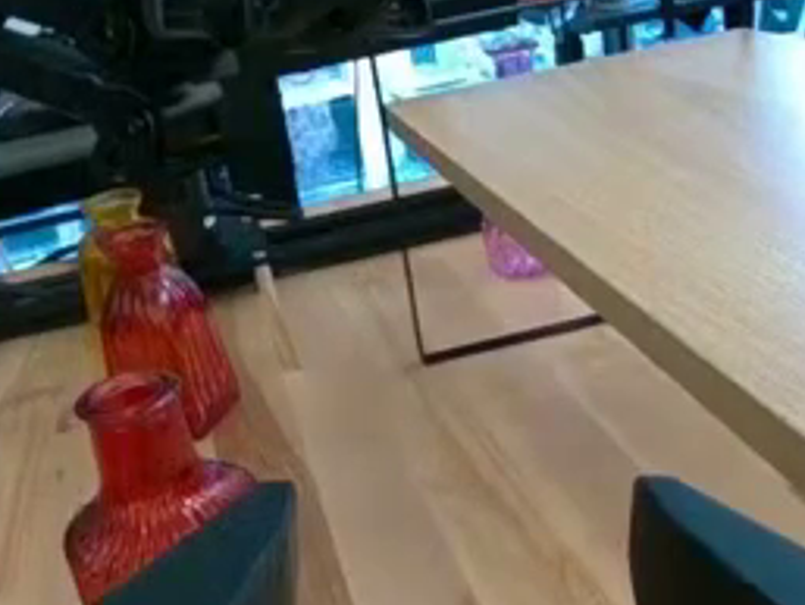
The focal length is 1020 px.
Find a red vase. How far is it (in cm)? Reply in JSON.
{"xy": [161, 340], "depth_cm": 52.0}
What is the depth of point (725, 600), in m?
0.082
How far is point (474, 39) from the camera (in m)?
1.199
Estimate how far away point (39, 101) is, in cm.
73.7
